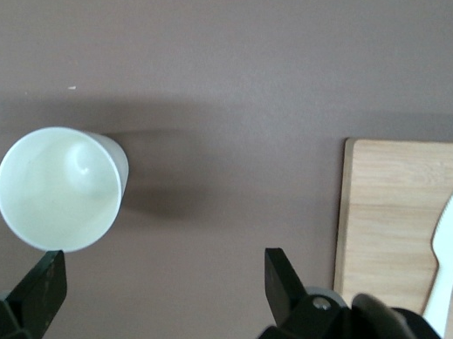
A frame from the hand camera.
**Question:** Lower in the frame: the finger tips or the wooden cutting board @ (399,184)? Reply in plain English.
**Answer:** The finger tips are lower in the frame.

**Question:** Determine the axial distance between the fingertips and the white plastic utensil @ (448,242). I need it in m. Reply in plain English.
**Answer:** To be level with the white plastic utensil @ (448,242), the gripper must still advance 0.093 m.

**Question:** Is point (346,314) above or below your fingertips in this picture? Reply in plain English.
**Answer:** Point (346,314) appears below the fingertips in the picture.

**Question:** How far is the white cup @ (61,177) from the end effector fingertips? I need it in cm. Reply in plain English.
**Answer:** The straight-line distance between the gripper tips and the white cup @ (61,177) is 14.0 cm.

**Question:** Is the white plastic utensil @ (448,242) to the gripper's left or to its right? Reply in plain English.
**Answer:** Aligning the TCP with the white plastic utensil @ (448,242) requires a shift to the right.

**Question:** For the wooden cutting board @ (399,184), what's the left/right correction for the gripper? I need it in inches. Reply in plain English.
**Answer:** To be in line with the wooden cutting board @ (399,184), the fingertips should slide 7.0 in to the right.

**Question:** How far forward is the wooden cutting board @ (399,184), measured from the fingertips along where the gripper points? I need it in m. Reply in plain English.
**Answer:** Measured along the approach axis, the fingertips are short of the wooden cutting board @ (399,184) by 0.099 m.

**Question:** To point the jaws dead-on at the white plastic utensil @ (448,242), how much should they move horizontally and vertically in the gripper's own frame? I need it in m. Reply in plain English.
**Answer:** The alignment correction needed for the white plastic utensil @ (448,242) in gripper coordinates is 0.216 m to the right and 0.039 m down.

